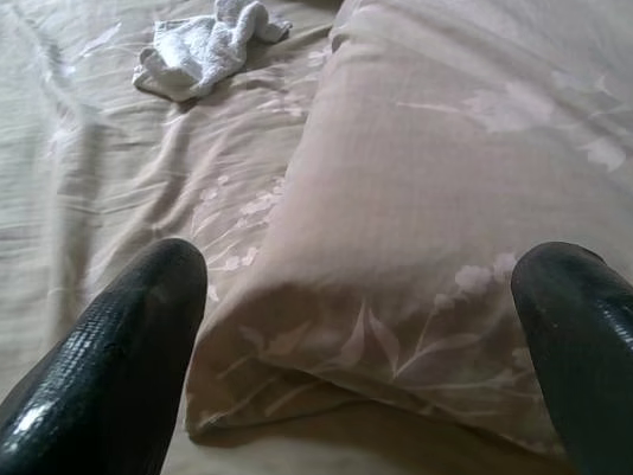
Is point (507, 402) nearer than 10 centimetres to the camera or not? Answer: No
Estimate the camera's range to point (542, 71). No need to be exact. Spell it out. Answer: Thirty-two centimetres
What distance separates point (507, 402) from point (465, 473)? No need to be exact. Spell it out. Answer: Six centimetres
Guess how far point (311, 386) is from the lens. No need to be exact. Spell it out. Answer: Thirty-one centimetres
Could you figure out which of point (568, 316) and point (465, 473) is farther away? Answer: Point (465, 473)
